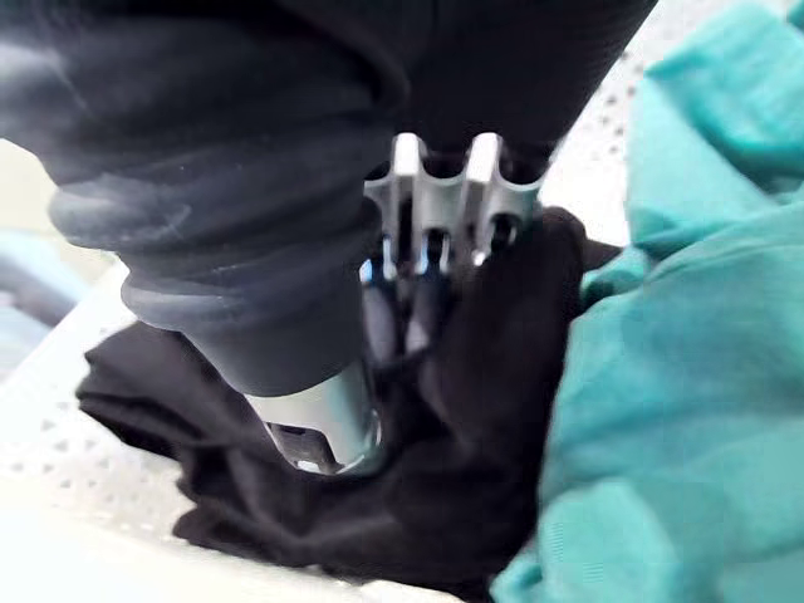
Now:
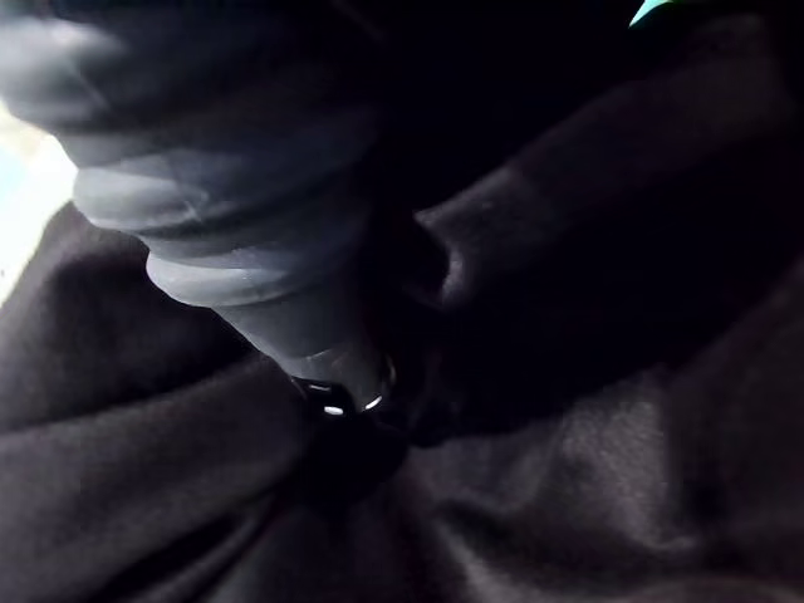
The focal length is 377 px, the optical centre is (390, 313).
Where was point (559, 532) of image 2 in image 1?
out of view
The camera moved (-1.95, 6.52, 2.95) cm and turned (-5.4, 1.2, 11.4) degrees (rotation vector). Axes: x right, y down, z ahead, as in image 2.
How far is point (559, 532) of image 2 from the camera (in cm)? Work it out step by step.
In image 1: out of view, so can't triangulate
Depth: about 8.7 cm
